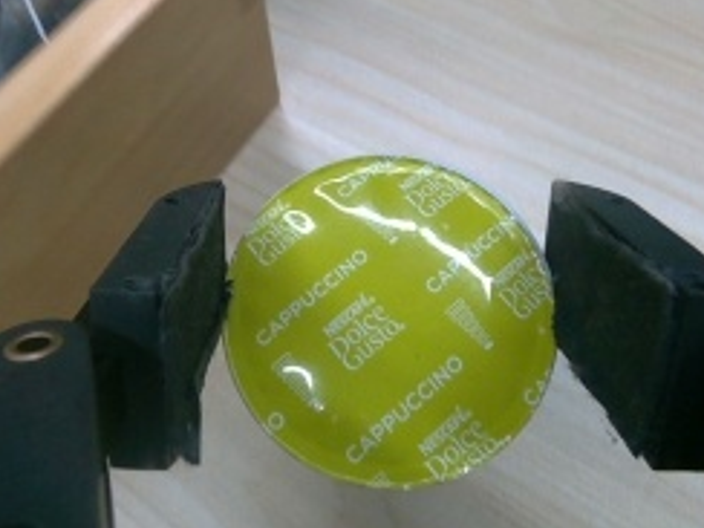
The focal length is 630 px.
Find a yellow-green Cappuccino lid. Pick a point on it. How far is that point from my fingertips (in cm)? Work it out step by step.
Where the fingertips would meet: pixel (380, 220), depth ≈ 11.2 cm
Yellow-green Cappuccino lid: pixel (393, 350), depth ≈ 8.2 cm
Ahead = object depth - fingertip depth = 8.2 - 11.2 = -3.0 cm
Right of the fingertips ≈ -0.1 cm
Down from the fingertips ≈ 1.5 cm
Total distance = sqrt(ahead^2 + right^2 + down^2) = sqrt((-3.0)^2 + (-0.1)^2 + 1.5^2) = 3.4 cm
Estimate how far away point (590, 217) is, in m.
0.083
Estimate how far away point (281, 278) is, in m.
0.088
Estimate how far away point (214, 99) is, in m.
0.168
